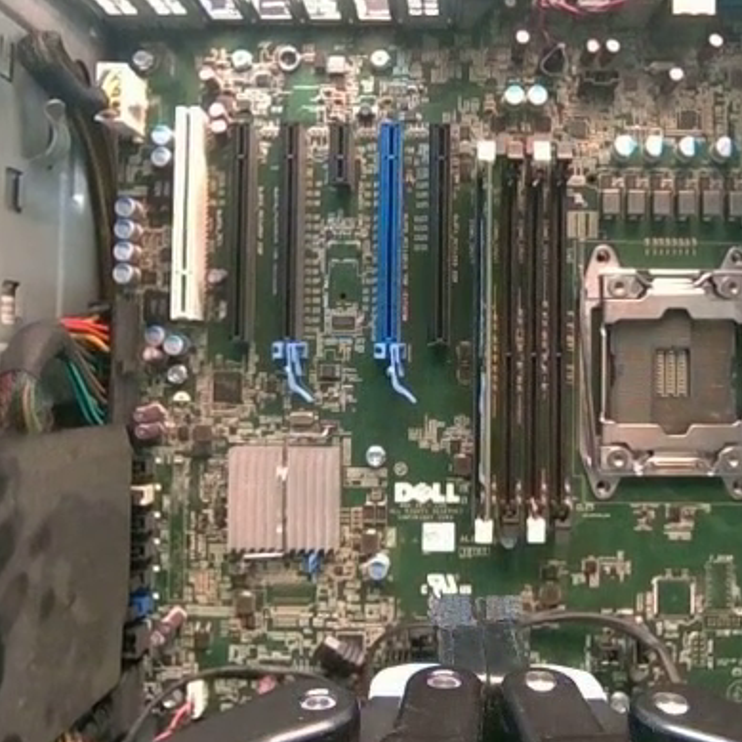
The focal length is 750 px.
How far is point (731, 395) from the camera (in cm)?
30.8
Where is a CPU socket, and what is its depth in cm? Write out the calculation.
Pixel: (664, 382)
Opposite edges: (672, 269), (672, 475)
Size in the image = 475 - 269 = 206 px
Physical size ~ 8.4 cm
Depth = focal length * physical size / size in the image = 750 * 8.4 / 206 = 30.6 cm
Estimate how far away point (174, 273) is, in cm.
29.8
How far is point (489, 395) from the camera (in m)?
0.30
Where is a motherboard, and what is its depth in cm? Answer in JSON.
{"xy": [512, 296], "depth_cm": 30.9}
